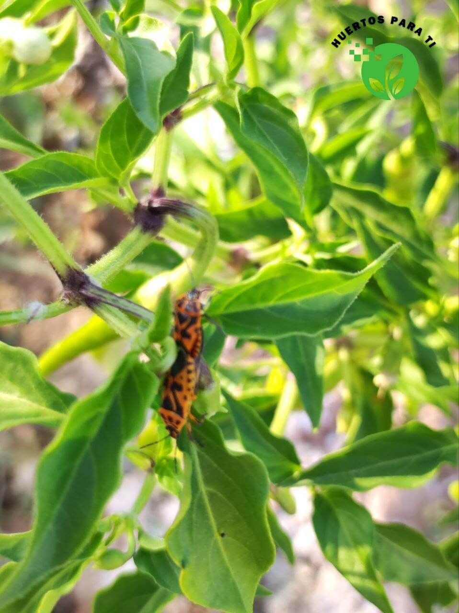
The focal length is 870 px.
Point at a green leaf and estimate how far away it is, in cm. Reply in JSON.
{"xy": [290, 300], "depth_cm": 12.0}
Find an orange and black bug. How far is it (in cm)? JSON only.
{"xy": [189, 323], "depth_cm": 11.7}
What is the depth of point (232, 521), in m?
0.12
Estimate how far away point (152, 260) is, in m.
0.17
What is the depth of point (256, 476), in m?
0.12
